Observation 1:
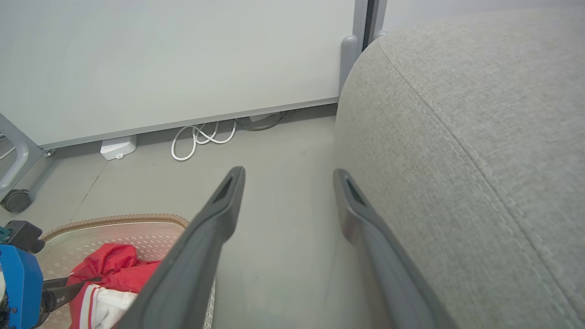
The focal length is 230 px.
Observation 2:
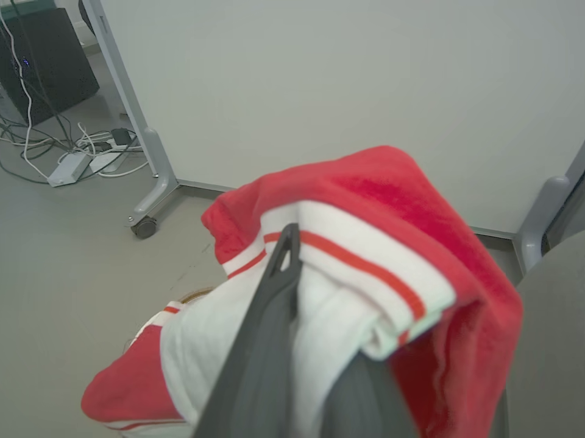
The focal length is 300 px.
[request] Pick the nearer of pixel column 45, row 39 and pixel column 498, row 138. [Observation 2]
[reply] pixel column 498, row 138
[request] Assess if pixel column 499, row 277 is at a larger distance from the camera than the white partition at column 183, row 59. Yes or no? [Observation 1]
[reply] No
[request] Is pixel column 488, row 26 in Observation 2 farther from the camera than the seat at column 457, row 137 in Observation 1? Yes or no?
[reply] Yes
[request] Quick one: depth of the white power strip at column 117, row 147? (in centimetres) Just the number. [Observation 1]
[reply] 66.3
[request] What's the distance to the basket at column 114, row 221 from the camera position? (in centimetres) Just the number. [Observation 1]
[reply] 33.9
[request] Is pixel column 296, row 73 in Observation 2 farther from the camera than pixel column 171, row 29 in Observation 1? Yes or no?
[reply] Yes
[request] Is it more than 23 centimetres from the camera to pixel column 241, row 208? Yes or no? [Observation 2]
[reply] No
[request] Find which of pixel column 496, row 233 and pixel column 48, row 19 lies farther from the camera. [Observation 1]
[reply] pixel column 48, row 19
